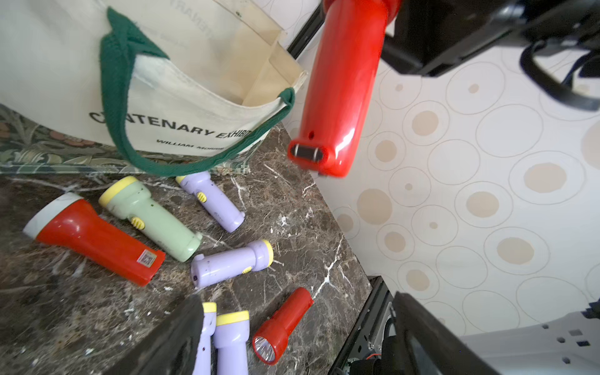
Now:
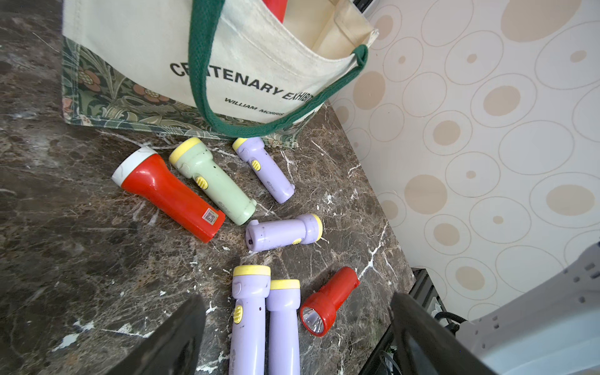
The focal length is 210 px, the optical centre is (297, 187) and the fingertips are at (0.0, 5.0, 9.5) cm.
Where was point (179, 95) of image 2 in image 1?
[104, 139]
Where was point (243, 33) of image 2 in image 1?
[161, 89]
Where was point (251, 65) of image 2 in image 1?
[175, 113]
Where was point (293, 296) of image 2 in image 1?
[241, 329]
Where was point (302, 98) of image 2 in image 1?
[238, 134]
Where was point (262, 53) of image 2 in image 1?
[183, 104]
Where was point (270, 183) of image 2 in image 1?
[218, 214]
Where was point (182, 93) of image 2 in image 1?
[107, 138]
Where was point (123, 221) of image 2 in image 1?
[40, 276]
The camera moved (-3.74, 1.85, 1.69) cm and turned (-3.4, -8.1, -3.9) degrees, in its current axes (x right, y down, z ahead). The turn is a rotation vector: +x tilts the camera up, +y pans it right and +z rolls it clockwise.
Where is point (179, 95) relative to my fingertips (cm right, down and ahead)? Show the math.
Same point in image 1: (104, 139)
Lens distortion: small, but non-square pixels can throw off triangulation
Estimated depth ≈ 22.1 cm
Right of the camera ≈ -12.4 cm
Down from the camera ≈ -9.1 cm
Offset = (right, down, depth) - fingertips = (-12.4, -9.1, 22.1) - (0.0, 5.0, 9.5) = (-12.4, -14.1, 12.6) cm
Is that point where the fingertips would close? no
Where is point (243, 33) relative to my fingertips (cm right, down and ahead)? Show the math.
Same point in image 1: (161, 89)
Lens distortion: small, but non-square pixels can throw off triangulation
Estimated depth ≈ 15.4 cm
Right of the camera ≈ -3.9 cm
Down from the camera ≈ -10.6 cm
Offset = (right, down, depth) - fingertips = (-3.9, -10.6, 15.4) - (0.0, 5.0, 9.5) = (-3.9, -15.6, 5.9) cm
Is that point where the fingertips would close? no
